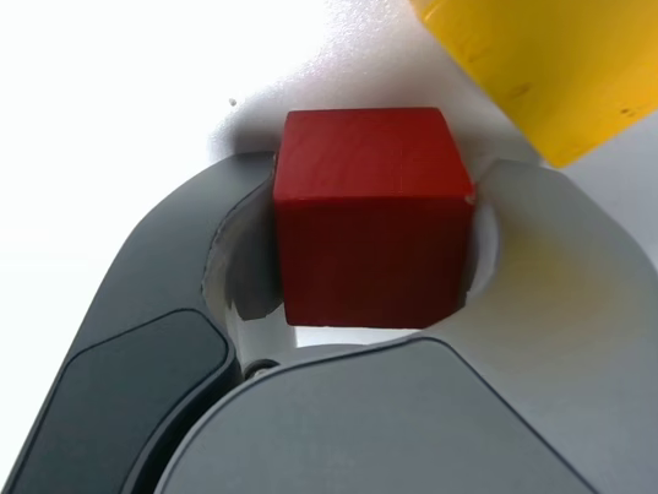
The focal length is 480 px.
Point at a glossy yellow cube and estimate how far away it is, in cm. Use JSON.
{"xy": [542, 16], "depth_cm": 7.1}
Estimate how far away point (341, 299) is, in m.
0.111
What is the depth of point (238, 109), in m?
0.129
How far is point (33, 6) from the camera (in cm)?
11.8
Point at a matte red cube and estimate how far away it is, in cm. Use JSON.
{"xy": [369, 212], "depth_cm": 9.6}
